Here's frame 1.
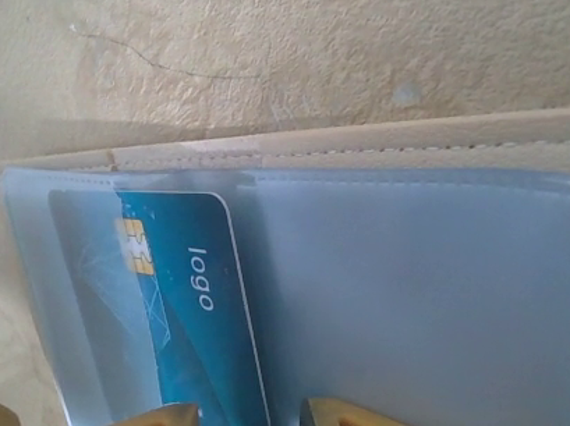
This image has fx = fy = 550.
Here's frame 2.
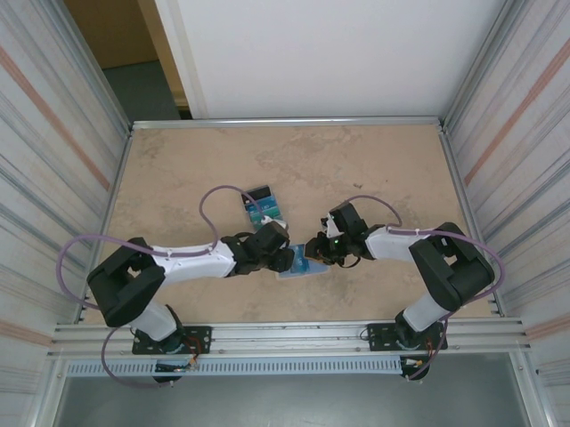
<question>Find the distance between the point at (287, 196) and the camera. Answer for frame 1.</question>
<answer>Approx. 81 mm.</answer>
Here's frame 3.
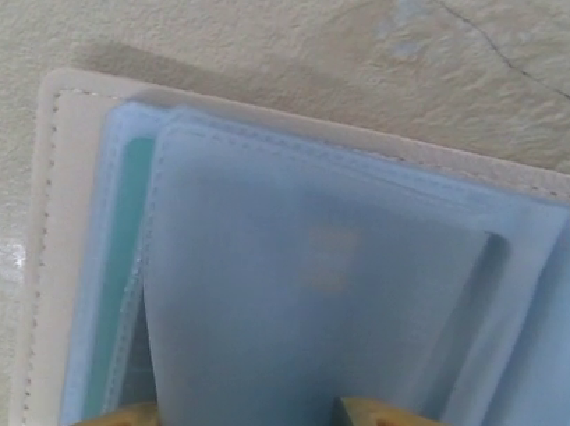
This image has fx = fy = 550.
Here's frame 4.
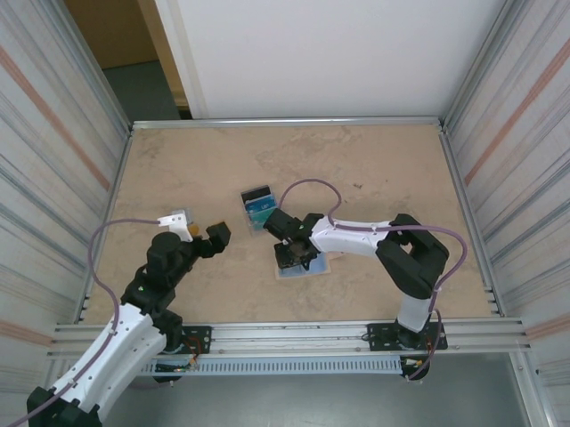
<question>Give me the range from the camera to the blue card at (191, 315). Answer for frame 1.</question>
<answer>Approx. 95 mm.</answer>
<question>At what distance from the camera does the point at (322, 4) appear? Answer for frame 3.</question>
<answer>Approx. 88 mm.</answer>
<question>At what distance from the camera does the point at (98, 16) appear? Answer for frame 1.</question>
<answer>Approx. 109 mm.</answer>
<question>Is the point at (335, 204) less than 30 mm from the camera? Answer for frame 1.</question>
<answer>No.</answer>
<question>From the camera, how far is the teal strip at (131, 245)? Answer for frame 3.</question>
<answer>Approx. 91 mm.</answer>
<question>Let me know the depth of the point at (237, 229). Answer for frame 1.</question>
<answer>Approx. 86 mm.</answer>
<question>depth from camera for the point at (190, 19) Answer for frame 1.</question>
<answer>Approx. 92 mm.</answer>
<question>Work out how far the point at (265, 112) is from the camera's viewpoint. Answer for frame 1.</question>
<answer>Approx. 86 mm.</answer>
